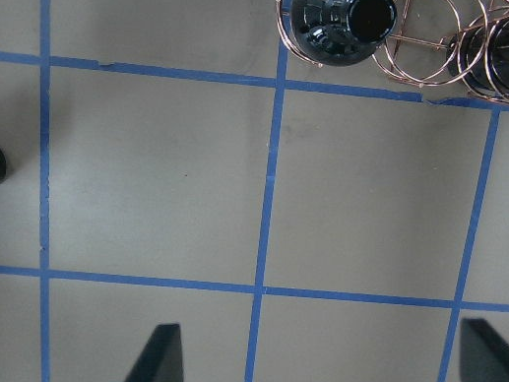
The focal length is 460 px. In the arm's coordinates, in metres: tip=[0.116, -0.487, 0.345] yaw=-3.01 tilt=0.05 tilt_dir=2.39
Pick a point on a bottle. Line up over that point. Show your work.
Bottle: at (344, 14)
Going straight down, the gripper lands at: (283, 167)
Gap right in the image ≈ 0.026 m
Gap up in the image ≈ 0.121 m
Image right, in the arm's axes = (cos(yaw), sin(yaw)) = (cos(-3.01), sin(-3.01)) = (-0.991, -0.131)
Image up, in the arm's axes = (-sin(yaw), cos(yaw)) = (0.131, -0.991)
Move = gap right × image right + gap up × image up = 0.026 × (-0.991, -0.131) + 0.121 × (0.131, -0.991) = (-0.010, -0.123) m
Goal = tip + move = (0.116, -0.487) + (-0.010, -0.123) = (0.106, -0.610) m
Length of the move = √((-0.010)² + (-0.123)²) = 0.123 m
Already lined up (within 0.02 m)? 0.123 ≥ 0.02, so no
